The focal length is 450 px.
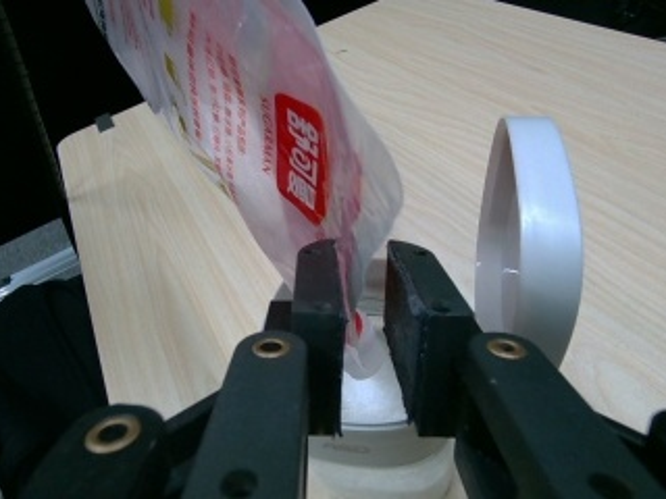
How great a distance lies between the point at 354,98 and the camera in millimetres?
505

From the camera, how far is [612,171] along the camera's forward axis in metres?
0.35

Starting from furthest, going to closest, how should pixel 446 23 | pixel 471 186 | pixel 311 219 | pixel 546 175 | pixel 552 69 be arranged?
pixel 446 23, pixel 552 69, pixel 471 186, pixel 311 219, pixel 546 175

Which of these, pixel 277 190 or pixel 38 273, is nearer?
pixel 277 190

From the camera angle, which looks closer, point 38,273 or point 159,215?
point 159,215

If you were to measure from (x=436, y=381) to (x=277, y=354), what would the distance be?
0.03 m

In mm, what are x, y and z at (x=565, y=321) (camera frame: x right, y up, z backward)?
(48, -15, -95)

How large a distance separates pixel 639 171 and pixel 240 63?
13.80 inches

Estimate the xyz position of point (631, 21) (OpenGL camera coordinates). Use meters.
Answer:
(0.966, 0.738, -1.476)

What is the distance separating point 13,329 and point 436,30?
0.60 metres

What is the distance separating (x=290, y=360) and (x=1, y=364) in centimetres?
46.1

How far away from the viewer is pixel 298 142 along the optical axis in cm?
10.9

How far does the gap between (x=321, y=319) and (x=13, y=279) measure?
61.26 inches

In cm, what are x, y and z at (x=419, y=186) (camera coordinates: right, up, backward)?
(7.2, 5.3, -38.3)

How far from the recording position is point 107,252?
1.314 ft

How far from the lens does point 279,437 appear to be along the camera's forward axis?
0.05 metres

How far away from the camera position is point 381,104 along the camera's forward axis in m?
0.48

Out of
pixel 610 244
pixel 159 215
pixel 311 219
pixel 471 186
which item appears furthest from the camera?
pixel 159 215

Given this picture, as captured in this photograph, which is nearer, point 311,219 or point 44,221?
point 311,219

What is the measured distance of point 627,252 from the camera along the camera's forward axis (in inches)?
11.79

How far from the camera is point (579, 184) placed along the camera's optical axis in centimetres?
35.0

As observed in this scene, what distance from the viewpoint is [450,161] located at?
1.304 ft

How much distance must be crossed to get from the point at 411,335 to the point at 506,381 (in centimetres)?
2.1
